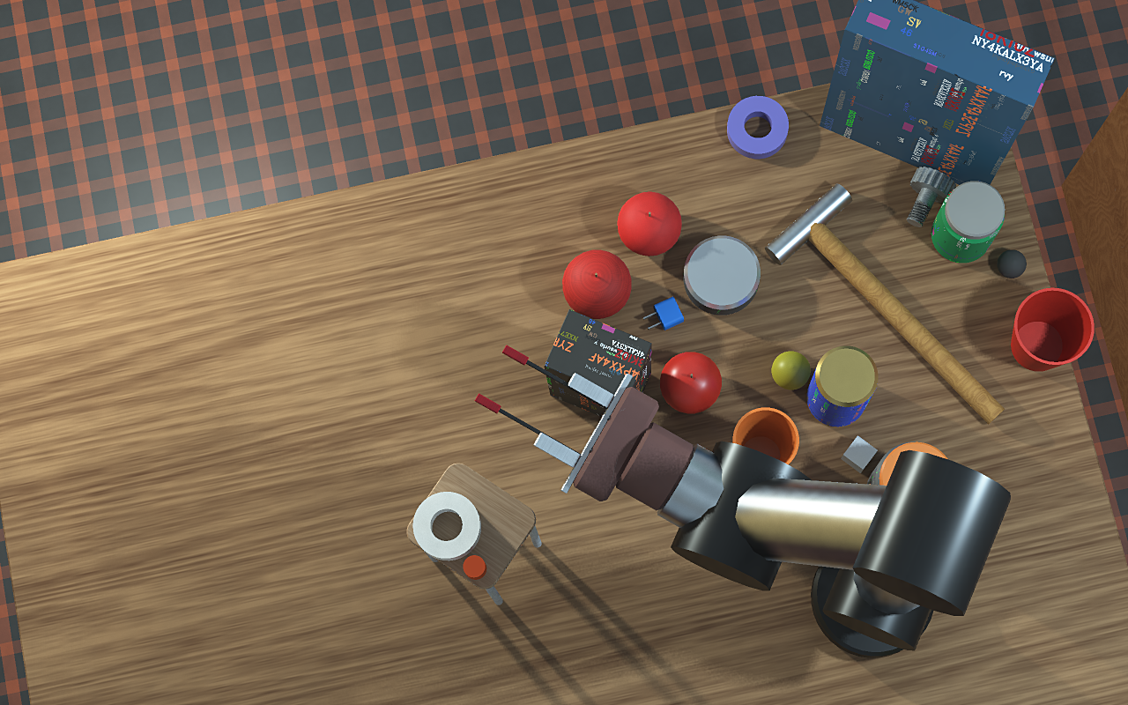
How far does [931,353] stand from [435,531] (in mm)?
598

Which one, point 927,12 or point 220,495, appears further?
point 220,495

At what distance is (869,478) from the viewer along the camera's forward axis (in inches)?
87.55

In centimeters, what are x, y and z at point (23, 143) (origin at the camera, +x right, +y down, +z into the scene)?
(-83.1, -32.2, 314.4)

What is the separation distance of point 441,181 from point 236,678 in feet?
1.972

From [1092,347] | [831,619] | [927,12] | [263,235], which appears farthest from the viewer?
[1092,347]

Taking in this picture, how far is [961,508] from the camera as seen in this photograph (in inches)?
65.87

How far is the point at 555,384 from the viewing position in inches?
86.69

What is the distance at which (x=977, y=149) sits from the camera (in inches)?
86.23

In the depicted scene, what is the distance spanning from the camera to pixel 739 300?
2261 millimetres

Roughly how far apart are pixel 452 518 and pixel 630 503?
0.276 m

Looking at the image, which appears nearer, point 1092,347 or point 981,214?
point 981,214

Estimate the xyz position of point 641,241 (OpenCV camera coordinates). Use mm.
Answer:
(85, -123, 2258)

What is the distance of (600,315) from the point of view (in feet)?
7.392

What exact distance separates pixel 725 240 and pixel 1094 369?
95.7 centimetres

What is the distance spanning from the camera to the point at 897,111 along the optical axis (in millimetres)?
2190

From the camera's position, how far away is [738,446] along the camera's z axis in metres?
1.879
